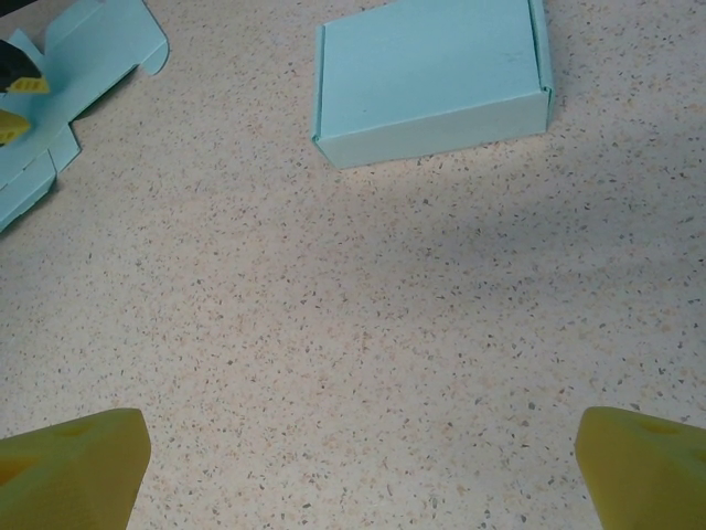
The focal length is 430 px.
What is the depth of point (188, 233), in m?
0.367
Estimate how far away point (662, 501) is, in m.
0.069
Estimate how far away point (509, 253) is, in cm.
26.8
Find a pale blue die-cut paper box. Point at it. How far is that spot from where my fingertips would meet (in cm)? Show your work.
Where the fingertips would meet: at (361, 430), depth ~ 9.3 cm
Pale blue die-cut paper box: at (420, 77), depth ~ 27.8 cm
Forward = object depth - fingertip depth = 27.8 - 9.3 = 18.5 cm
Right of the fingertips ~ 4.1 cm
Down from the fingertips ~ -15.8 cm
Distance = sqrt(forward**2 + right**2 + down**2) = sqrt(18.5**2 + 4.1**2 + (-15.8)**2) = 24.7 cm
